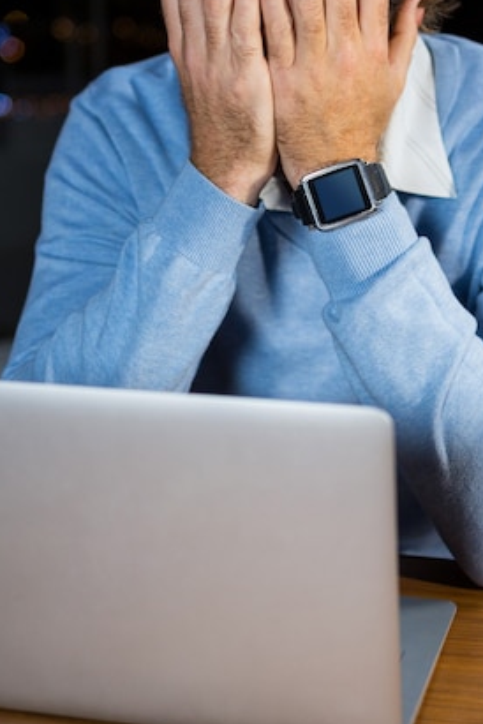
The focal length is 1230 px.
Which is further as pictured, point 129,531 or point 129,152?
point 129,152

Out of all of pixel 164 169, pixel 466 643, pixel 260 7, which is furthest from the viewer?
pixel 164 169

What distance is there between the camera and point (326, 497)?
0.73 metres

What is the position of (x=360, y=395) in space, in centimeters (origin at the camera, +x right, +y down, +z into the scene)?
(12, 3, 121)

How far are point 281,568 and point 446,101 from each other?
2.59 ft

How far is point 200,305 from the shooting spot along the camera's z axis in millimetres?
1211

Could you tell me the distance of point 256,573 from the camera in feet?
2.50

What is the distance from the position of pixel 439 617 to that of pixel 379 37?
1.84 ft

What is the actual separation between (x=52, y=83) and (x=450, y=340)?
4.95m

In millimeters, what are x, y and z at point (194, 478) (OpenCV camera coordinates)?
(-28, 70, 748)

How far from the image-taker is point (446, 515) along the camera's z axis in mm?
1101

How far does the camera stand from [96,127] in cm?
150

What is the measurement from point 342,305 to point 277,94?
0.23 metres

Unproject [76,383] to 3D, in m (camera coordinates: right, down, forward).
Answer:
(-0.17, 0.02, 1.28)

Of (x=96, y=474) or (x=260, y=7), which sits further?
(x=260, y=7)

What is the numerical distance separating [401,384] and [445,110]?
433 mm

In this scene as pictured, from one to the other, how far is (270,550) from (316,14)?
61cm

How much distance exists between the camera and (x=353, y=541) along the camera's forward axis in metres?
0.74

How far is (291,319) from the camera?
1.40 meters

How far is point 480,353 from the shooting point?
3.62ft

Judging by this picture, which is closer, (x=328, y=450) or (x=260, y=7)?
(x=328, y=450)

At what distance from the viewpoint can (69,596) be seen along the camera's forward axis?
2.65ft

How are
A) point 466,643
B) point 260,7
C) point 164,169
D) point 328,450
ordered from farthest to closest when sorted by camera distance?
point 164,169, point 260,7, point 466,643, point 328,450
